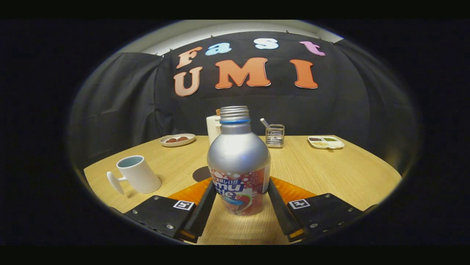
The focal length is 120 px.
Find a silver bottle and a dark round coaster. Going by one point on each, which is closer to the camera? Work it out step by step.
Silver bottle: pixel (239, 158), depth ~ 10.2 cm
Dark round coaster: pixel (201, 173), depth ~ 30.3 cm
Comparison: 10.2 < 30.3
Answer: silver bottle
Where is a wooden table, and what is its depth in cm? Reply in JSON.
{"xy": [330, 173], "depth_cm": 23.6}
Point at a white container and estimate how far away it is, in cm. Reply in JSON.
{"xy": [213, 128], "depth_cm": 47.4}
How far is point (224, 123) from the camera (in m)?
0.111
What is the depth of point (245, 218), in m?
0.144
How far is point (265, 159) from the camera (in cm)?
11.2
